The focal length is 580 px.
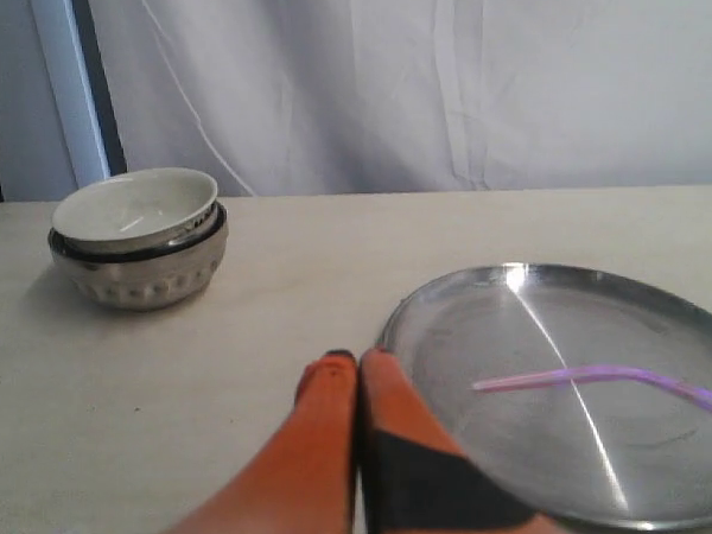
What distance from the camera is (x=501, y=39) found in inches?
26.84

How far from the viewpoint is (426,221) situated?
25.12 inches

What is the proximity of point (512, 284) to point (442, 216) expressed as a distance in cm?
16.2

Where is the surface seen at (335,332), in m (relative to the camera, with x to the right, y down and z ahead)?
(-0.016, 0.051, 0.461)

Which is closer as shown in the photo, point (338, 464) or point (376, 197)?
point (338, 464)

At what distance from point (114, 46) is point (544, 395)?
0.605 m

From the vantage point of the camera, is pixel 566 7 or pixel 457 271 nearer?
pixel 457 271

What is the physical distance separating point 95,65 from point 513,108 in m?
0.515

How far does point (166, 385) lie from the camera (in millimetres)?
410

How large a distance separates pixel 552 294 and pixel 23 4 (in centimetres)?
66.0

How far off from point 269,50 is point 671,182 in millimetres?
544

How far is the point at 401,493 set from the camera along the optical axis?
0.070m

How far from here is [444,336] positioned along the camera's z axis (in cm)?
45.2

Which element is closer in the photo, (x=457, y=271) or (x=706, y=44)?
(x=457, y=271)

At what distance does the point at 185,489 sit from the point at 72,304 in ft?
0.774

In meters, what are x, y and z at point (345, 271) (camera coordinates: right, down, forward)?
(-0.009, 0.004, 0.545)

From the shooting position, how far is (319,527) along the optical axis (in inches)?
2.45

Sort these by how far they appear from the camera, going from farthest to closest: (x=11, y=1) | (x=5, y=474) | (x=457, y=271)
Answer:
(x=11, y=1), (x=457, y=271), (x=5, y=474)

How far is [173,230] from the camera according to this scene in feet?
1.438

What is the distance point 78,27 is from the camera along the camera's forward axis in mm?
676

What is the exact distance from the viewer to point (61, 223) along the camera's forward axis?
17.71 inches

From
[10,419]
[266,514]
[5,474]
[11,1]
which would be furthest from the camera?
[11,1]

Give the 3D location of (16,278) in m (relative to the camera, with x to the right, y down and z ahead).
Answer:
(-0.310, 0.010, 0.536)
